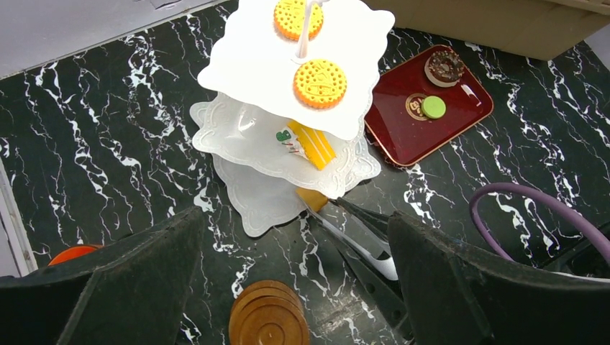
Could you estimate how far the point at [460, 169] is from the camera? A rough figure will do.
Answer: I'd say 56 cm.
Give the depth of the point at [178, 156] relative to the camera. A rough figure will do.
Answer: The camera is 52 cm from the point at [178, 156].
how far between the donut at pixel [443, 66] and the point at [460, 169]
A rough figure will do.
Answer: It's about 19 cm.
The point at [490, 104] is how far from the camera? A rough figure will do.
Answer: 57 cm from the camera.
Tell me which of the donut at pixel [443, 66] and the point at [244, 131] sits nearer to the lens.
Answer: The point at [244, 131] is closer to the camera.
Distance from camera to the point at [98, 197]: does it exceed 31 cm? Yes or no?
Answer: yes
